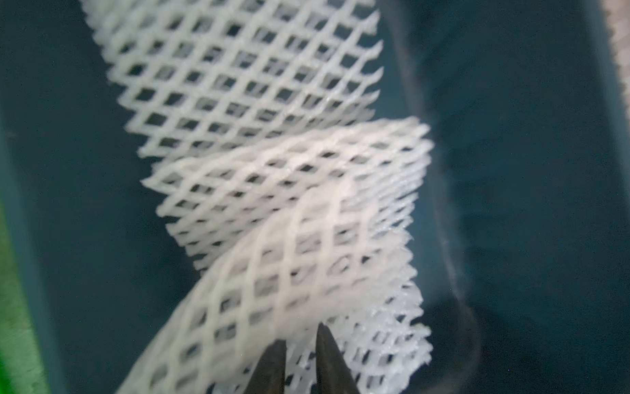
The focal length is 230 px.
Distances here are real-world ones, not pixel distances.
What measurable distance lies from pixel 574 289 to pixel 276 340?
10.4 centimetres

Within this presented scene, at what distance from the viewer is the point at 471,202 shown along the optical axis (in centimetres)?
11.5

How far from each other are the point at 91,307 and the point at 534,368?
166 mm

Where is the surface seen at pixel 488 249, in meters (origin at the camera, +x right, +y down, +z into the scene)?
(0.081, 0.023, 0.111)

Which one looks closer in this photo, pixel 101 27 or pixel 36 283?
pixel 36 283

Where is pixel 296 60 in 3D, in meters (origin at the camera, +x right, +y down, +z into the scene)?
(-0.007, -0.047, 0.086)

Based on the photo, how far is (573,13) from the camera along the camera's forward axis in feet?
0.221

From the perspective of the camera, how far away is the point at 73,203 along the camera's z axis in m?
0.064

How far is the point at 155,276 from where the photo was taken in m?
0.086

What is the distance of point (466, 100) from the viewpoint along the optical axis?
0.340 feet

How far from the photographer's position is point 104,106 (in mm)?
78

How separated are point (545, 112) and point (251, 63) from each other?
0.324 feet

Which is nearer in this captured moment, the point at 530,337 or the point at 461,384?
the point at 530,337

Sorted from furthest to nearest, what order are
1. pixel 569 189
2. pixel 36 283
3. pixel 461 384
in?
pixel 461 384
pixel 569 189
pixel 36 283

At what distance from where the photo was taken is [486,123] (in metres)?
0.098

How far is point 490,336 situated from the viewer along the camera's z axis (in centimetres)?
11.8

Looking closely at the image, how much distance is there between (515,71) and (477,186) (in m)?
0.045

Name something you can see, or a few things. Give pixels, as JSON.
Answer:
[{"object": "limp white foam net", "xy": [285, 266]}, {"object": "flattened white net", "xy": [246, 77]}]
